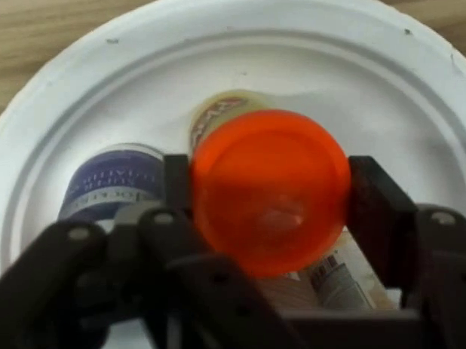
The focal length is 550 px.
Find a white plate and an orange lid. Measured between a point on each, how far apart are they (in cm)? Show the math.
White plate: pixel (305, 43), depth ≈ 19.0 cm
Orange lid: pixel (268, 169), depth ≈ 15.7 cm
Gap across the image ≈ 4.4 cm
Depth gap = 19.0 − 15.7 = 3.3 cm
Total distance = √(gap across the image² + depth gap²) = √(4.4² + 3.3²) = 5.5 cm
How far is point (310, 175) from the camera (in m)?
0.158
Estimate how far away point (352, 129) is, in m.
0.212
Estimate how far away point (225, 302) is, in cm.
9.0
